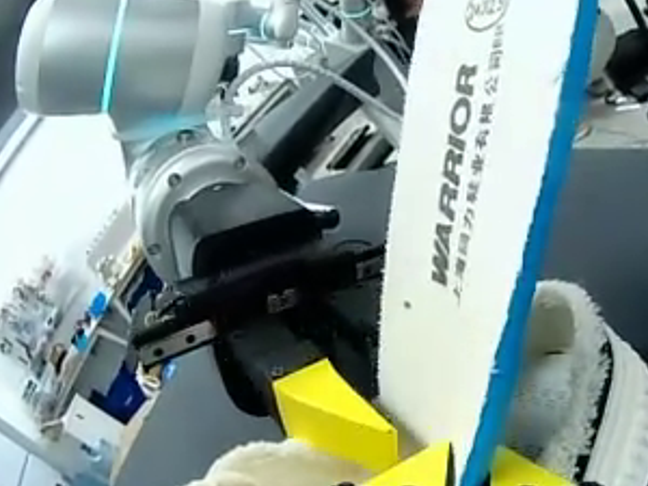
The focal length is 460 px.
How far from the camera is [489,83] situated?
0.272ft

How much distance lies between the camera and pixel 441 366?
98 mm

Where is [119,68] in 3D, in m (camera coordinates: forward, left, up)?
(0.279, 0.150, 0.118)

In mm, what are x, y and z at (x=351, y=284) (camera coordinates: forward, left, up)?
(205, -12, -18)

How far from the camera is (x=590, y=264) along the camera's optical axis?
0.622 ft

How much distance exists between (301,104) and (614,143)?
111.6 centimetres

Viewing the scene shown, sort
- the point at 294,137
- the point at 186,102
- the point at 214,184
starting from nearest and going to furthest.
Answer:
the point at 214,184 → the point at 186,102 → the point at 294,137

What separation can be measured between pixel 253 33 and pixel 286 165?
1.557 feet

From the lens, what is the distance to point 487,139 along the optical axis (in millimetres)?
83

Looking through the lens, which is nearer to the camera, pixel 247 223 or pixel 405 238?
pixel 405 238

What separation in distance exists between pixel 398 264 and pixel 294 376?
53 millimetres

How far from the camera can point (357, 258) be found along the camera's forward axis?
0.683 feet

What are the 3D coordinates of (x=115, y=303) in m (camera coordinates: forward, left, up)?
(4.041, 2.040, -0.507)

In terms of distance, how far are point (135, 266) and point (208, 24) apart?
4249 millimetres

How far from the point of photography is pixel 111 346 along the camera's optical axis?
411.4cm

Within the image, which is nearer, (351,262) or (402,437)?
(402,437)

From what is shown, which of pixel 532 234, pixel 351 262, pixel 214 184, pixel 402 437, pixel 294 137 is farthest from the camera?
pixel 294 137

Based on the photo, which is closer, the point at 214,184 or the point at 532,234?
the point at 532,234

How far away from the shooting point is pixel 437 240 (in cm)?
9.9

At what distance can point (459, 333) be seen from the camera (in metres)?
0.092

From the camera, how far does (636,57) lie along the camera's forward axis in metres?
1.430

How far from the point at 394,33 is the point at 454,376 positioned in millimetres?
2007

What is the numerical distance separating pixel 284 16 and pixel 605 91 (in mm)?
1333
